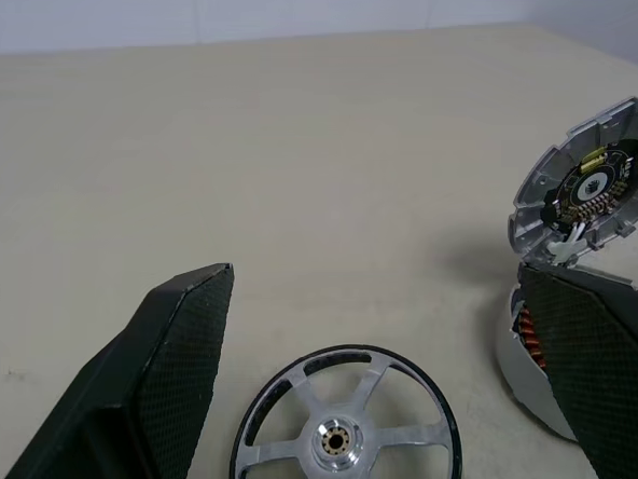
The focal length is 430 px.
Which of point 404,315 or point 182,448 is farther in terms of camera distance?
point 404,315

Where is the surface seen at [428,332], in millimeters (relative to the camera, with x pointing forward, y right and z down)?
(207, 53, 45)

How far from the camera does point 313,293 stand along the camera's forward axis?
8.96 inches

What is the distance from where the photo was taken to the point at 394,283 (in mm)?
234

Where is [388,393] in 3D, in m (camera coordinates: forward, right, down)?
(0.180, 0.030, 0.065)

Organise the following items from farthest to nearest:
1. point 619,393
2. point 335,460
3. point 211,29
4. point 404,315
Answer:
point 211,29, point 404,315, point 335,460, point 619,393

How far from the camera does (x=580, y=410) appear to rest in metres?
0.076

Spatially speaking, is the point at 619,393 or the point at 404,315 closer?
the point at 619,393

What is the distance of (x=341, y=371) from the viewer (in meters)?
0.188

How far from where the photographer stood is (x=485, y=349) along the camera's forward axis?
0.660 ft

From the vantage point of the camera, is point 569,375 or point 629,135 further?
point 629,135

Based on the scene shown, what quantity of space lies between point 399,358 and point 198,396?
0.115 m

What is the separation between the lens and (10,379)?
19.0 centimetres

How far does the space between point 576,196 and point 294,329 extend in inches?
5.52

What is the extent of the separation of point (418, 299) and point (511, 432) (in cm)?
7.6

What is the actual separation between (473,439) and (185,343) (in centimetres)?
13.9

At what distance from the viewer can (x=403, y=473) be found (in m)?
0.152

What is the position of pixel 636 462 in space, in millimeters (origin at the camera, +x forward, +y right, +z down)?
(63, 48, 34)

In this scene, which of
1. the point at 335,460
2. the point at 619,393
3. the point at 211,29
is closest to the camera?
the point at 619,393

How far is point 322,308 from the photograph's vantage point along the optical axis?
0.721 feet

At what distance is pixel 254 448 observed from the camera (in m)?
0.156

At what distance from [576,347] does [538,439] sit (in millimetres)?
115

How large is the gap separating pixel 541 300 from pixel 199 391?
7.4cm
